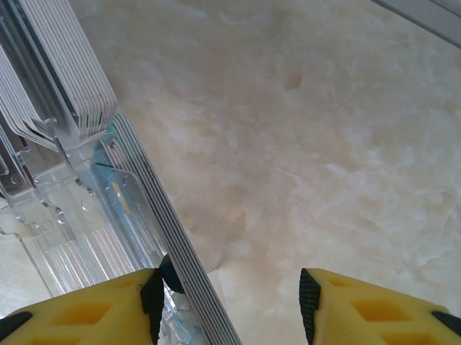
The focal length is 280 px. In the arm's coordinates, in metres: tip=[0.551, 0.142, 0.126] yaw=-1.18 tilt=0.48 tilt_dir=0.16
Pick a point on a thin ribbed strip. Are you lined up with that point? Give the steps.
Thin ribbed strip: pixel (169, 233)
Where the gripper would land: (213, 227)
Gap right in the image ≈ -0.020 m
Gap up in the image ≈ 0.017 m (measured parallel to the ground, though from here the point appears below the landing spot)
Image right, in the arm's axes = (cos(yaw), sin(yaw)) = (cos(-1.18), sin(-1.18)) = (0.381, -0.925)
Image up, in the arm's axes = (-sin(yaw), cos(yaw)) = (0.925, 0.381)
Move = gap right × image right + gap up × image up = -0.020 × (0.381, -0.925) + 0.017 × (0.925, 0.381) = (0.008, 0.025) m
Goal = tip + move = (0.551, 0.142) + (0.008, 0.025) = (0.559, 0.167) m
Distance to move = √(0.008² + 0.025²) = 0.026 m
Lined up (within 0.02 m)? 0.026 ≥ 0.02, so no
